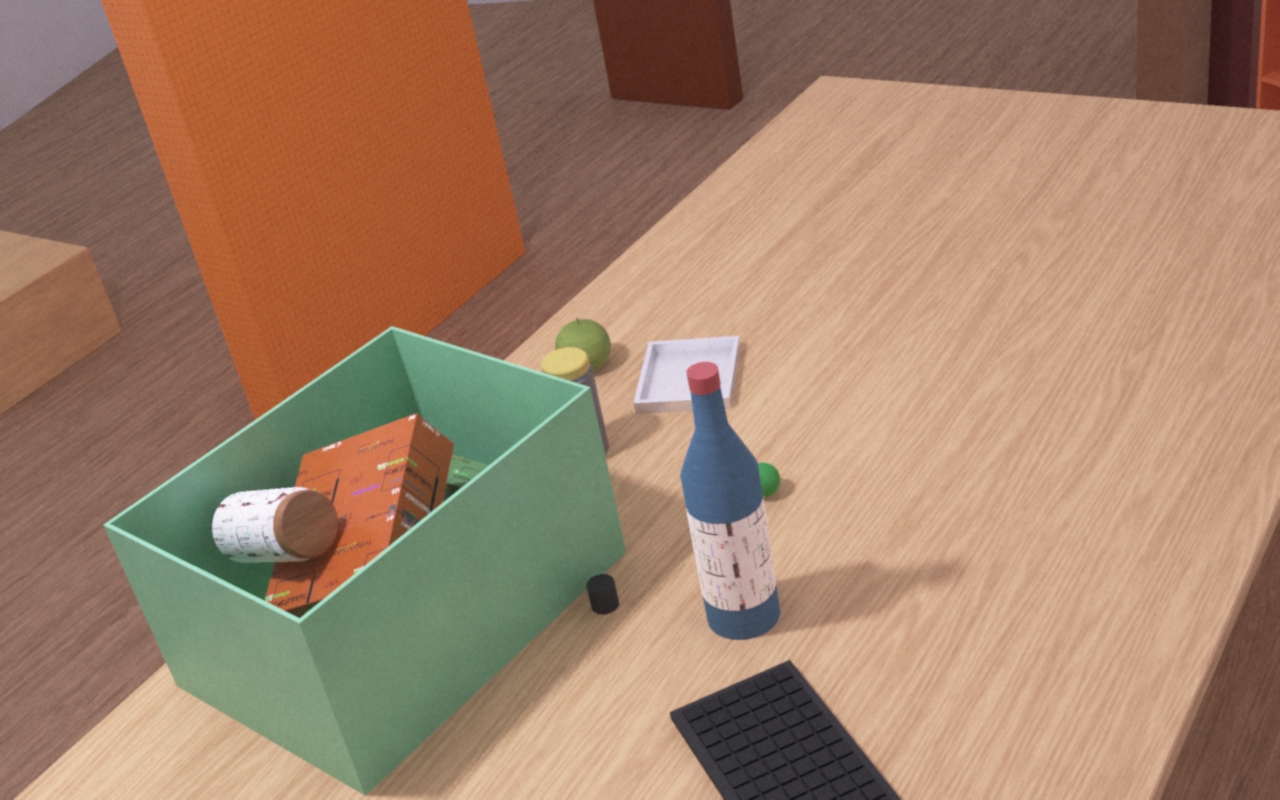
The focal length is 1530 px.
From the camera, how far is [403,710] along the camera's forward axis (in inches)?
57.64

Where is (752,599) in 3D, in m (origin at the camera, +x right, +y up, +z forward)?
(0.111, -0.197, 1.516)

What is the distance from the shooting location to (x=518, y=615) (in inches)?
61.70

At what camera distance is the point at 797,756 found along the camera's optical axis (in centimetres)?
138.0

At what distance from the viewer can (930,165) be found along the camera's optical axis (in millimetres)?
2349

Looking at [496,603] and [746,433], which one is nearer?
[496,603]

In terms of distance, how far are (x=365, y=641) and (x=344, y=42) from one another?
195.4 centimetres

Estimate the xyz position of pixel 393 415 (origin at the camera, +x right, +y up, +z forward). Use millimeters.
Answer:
(-286, -18, 1776)

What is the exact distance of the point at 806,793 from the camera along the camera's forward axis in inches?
53.03

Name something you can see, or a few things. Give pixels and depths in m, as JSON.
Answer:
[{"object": "tray", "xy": [671, 367], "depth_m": 1.985}, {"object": "cap", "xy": [602, 594], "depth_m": 1.594}]

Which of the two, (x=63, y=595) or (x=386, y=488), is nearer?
(x=386, y=488)

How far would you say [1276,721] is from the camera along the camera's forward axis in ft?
7.048

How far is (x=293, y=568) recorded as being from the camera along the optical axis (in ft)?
5.075

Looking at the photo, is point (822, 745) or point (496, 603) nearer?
point (822, 745)

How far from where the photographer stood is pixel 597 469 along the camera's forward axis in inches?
63.49

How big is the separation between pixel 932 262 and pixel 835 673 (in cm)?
79.8

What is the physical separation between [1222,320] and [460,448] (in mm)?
938

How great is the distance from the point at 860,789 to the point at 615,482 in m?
0.568
